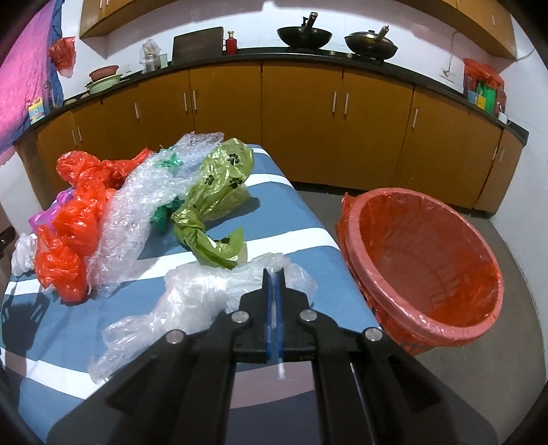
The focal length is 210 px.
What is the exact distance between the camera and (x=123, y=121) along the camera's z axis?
1010 mm

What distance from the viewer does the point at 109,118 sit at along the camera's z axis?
0.990 metres

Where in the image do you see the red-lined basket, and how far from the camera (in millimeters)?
[428,267], 341 millimeters

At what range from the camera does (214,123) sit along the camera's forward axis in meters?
1.003

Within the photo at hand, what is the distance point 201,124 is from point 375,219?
1.034 metres

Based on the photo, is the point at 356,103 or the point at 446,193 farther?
the point at 446,193

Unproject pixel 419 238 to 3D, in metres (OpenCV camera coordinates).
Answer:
(0.293, 0.030, 0.346)

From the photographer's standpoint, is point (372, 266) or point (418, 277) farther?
point (418, 277)

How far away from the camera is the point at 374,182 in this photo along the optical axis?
110.3 cm

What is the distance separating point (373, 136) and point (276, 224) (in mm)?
963

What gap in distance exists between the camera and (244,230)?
23.9 centimetres

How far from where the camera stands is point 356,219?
0.255m

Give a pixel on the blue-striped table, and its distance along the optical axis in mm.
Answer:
(301, 253), 212 mm

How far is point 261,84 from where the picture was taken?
84.6cm

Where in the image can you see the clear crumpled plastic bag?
(206, 291)

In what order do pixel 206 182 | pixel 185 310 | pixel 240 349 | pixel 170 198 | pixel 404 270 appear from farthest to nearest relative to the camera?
pixel 404 270
pixel 206 182
pixel 170 198
pixel 185 310
pixel 240 349

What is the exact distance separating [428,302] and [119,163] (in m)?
0.637

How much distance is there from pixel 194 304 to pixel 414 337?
0.655ft

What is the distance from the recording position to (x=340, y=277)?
190mm

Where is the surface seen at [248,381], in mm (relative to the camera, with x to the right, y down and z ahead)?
(-17, 112, 117)
